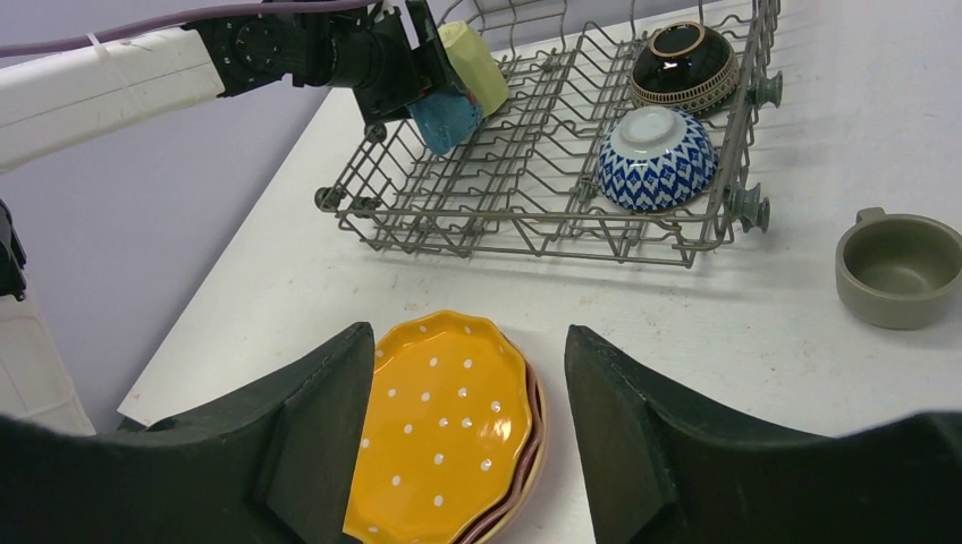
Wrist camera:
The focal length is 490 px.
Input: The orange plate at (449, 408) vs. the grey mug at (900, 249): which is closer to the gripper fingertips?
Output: the orange plate
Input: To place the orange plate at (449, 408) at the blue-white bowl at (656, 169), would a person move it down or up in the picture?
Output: up
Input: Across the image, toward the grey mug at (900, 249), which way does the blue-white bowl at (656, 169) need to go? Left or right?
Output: right
